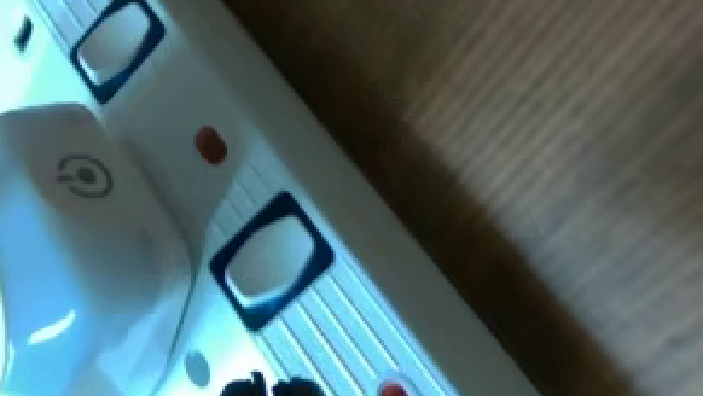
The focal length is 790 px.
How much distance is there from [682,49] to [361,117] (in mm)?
55

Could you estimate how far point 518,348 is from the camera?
0.132m

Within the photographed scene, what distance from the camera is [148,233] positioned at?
0.406ft

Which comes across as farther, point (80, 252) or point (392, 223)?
point (392, 223)

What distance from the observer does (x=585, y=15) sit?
0.375ft

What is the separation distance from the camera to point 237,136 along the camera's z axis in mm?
135

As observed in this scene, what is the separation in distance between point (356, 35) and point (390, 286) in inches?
1.79

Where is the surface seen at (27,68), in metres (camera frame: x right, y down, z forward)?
(-0.071, -0.028, 0.163)

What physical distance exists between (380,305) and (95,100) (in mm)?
69

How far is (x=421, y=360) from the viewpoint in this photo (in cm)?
12.1

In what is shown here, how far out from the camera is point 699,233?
111 mm

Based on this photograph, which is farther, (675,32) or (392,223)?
(392,223)

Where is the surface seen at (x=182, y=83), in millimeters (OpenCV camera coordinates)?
(-31, -21, 140)

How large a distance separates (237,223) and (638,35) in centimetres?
6.9

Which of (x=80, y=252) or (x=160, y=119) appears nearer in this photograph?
(x=80, y=252)

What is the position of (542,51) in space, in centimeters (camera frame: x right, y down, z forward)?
(2.8, -2.2, 11.9)

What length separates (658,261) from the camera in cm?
11.5

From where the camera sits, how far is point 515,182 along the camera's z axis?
0.126 metres

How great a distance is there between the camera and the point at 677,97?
0.359ft

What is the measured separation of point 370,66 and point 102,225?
0.054 meters
